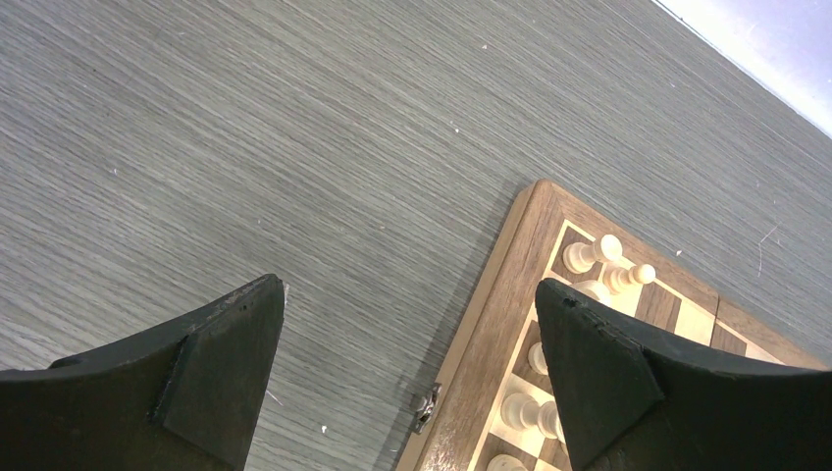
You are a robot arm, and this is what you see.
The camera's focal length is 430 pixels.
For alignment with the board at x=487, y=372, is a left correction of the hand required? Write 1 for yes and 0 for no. 0
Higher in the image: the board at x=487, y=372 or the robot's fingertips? the robot's fingertips
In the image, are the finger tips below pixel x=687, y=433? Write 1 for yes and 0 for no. 0
